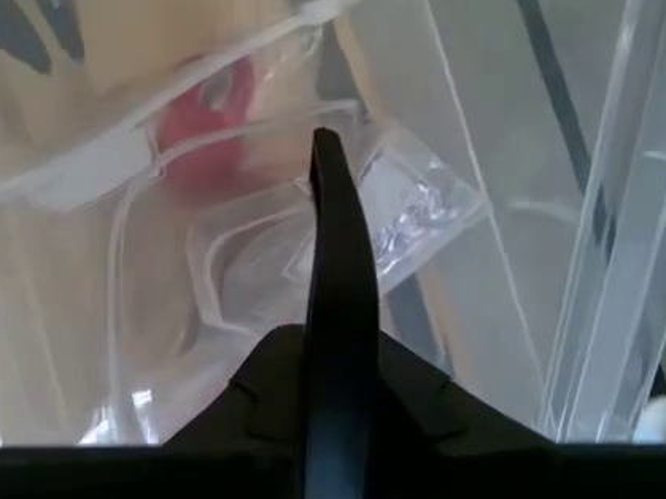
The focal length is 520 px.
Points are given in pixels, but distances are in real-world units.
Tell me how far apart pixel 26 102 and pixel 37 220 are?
66 millimetres

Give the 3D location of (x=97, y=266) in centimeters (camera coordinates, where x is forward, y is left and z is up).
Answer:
(27.9, 13.3, -0.9)

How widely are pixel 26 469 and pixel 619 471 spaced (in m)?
0.040

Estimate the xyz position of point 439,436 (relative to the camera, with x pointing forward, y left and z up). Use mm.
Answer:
(62, -12, -22)

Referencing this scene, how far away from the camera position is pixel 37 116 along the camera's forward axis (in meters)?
0.271

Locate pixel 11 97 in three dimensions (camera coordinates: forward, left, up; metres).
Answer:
(0.266, 0.177, 0.084)

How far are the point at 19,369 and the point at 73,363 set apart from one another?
27mm

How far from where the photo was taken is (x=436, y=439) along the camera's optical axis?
62 mm

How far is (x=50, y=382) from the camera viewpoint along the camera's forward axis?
26.2 centimetres

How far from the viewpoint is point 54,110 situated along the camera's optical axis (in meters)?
0.274

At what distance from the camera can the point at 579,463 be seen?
0.126ft

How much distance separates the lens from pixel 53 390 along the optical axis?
262mm

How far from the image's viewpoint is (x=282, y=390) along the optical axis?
0.233ft

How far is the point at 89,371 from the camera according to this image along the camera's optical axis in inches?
10.69

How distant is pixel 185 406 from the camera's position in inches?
11.34

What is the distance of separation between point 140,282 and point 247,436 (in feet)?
0.825
